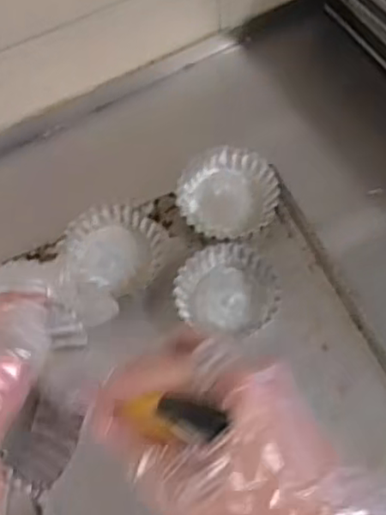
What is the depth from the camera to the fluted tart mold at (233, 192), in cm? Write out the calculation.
Edge pixels: (174, 192), (280, 192)
True size parallel to the image plane ≈ 10.9 cm
Size in pixels = 280 − 174 = 106 px
Focal length ≈ 650 px
Distance = focal length × true size ÷ size in pixels = 650 × 10.9 ÷ 106 = 66.8 cm
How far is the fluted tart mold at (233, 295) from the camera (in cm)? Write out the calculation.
Edge pixels: (173, 290), (280, 290)
True size parallel to the image plane ≈ 10.3 cm
Size in pixels = 280 − 173 = 107 px
Distance = focal length × true size ÷ size in pixels = 650 × 10.3 ÷ 107 = 62.6 cm
